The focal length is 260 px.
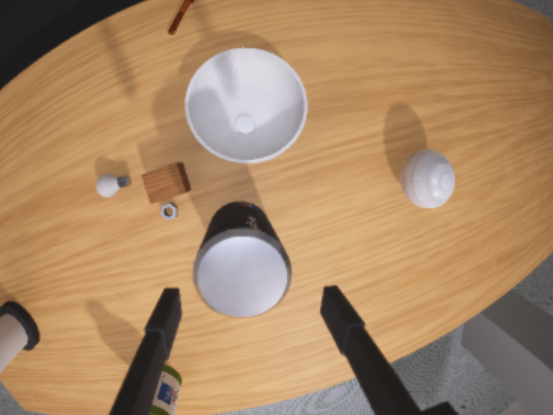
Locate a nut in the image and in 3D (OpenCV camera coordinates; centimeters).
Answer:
(169, 216), at (-11.0, 0.9, 25.9)

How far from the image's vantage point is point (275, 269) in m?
0.165

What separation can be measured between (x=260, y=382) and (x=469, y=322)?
6.144 feet

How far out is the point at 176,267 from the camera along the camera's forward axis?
0.912 ft

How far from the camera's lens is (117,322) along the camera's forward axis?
0.278 metres

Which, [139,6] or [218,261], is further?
[139,6]

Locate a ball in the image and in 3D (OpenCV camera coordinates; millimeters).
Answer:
[426,178], at (155, -31, 242)

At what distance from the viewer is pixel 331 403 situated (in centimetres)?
141.9

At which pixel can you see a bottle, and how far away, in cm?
(162, 409), 22.6 cm

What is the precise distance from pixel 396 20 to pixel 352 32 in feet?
0.256

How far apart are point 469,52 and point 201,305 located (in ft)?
1.748

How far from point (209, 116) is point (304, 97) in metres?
0.095

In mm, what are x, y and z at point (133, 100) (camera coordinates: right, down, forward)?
(-149, -119, 239)

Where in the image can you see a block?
(166, 183)

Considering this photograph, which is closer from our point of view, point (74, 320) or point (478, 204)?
point (74, 320)

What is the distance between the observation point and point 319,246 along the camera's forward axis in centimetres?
29.9

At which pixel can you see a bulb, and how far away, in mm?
(111,184), 231 mm

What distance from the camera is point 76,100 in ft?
0.741

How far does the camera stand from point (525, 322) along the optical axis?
103.3 cm

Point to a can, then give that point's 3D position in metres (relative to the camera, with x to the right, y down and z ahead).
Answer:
(240, 263), at (-0.022, 0.035, 0.161)

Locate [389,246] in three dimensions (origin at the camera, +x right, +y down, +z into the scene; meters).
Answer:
(0.144, 0.047, 0.314)

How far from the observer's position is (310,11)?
0.250m

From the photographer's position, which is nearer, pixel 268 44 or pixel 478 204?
pixel 268 44
